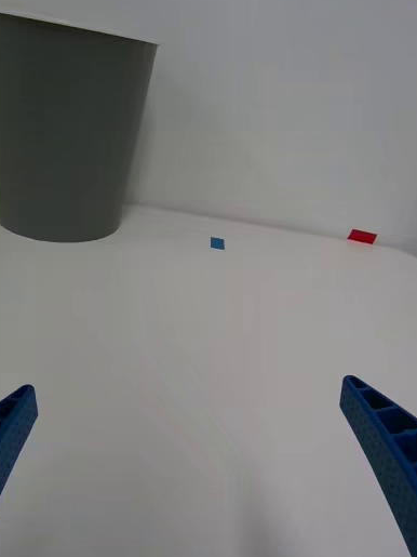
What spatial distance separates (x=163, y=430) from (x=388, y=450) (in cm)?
19.1

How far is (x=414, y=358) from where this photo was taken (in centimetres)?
42.0

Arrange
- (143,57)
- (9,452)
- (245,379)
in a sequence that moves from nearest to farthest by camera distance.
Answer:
(9,452) < (245,379) < (143,57)

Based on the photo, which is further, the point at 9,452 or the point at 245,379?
the point at 245,379

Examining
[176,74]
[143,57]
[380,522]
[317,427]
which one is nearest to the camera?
[380,522]

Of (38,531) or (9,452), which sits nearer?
(9,452)

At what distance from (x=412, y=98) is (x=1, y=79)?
20.78 inches

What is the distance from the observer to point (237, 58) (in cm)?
56.5

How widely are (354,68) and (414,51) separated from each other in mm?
78

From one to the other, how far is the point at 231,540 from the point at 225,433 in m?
0.073

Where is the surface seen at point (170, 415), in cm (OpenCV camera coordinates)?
(-2.6, 9.4, 29.0)

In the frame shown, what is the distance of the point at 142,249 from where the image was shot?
52.2 centimetres

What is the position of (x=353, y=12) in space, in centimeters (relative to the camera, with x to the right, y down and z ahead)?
(18.5, -34.0, 54.1)

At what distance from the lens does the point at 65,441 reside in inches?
10.00

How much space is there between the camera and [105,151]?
46.4 centimetres

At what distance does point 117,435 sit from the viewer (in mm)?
266

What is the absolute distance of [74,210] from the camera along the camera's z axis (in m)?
0.480

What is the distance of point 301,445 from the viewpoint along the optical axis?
291 millimetres

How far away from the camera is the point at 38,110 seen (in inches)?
16.27

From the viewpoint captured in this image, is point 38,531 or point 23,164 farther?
point 23,164

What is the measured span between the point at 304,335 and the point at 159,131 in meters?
0.370

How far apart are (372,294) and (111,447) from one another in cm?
38.9

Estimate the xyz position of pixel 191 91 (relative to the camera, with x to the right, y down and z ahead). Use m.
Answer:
(-0.023, -0.260, 0.585)
